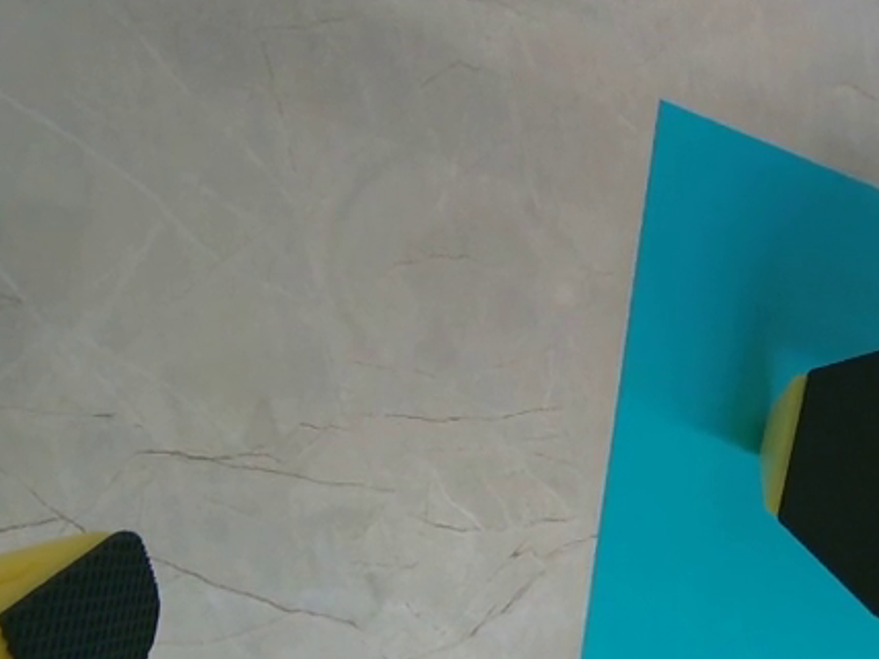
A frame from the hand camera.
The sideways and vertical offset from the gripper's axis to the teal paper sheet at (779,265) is 7.0 centimetres right and 2.9 centimetres down.
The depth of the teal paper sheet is 23.3 centimetres.
